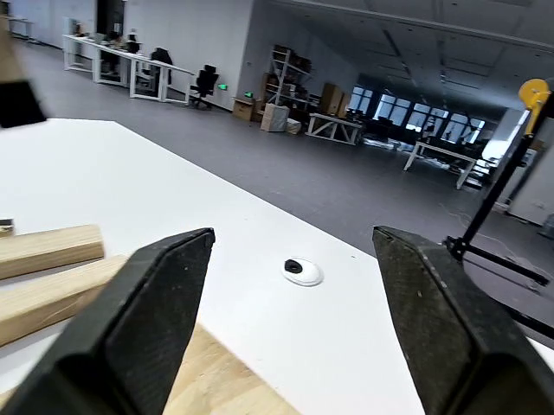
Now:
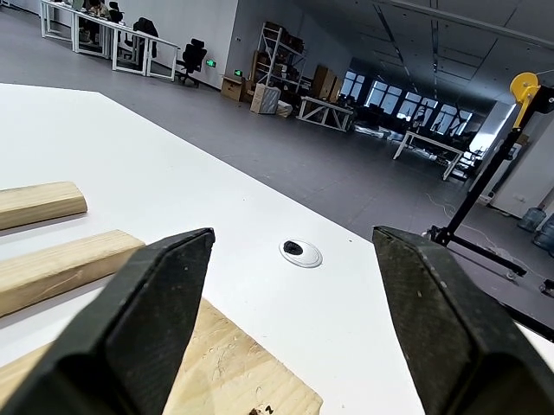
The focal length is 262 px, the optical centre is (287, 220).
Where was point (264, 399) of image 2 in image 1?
out of view
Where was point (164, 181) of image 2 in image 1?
[169, 204]
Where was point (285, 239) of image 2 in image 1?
[286, 257]
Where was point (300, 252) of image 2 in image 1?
[301, 270]
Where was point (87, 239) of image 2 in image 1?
[90, 265]
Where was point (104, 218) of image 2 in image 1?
[109, 242]
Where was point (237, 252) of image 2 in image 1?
[237, 272]
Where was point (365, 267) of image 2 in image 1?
[368, 285]
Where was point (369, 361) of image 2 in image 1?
[368, 385]
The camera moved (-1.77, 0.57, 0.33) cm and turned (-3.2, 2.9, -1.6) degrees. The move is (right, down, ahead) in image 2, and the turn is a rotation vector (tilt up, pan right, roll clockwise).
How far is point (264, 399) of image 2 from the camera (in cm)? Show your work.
Match in image 1: out of view, so can't triangulate
Depth ≈ 15.0 cm
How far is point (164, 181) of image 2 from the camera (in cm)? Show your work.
Match in image 1: (169, 204)
Lens distortion: small
Corrected for the turn = (169, 204) rotated by (3.2, -2.9, 1.6) degrees = (153, 185)
Parallax in x = 153 - 164 = -11 px
Pixels from centre = 153 - 287 = -134 px
Depth = (focal length · move right - pixels from centre · move ahead) / parallax = (262 · (-1.77) - (-134) · 0.33) / (-11) = (-463.74 - (-44.22)) / (-11) = -419.52 / (-11) = 38.1 cm
